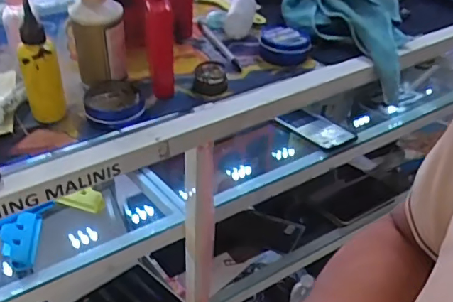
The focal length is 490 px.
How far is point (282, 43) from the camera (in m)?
0.613
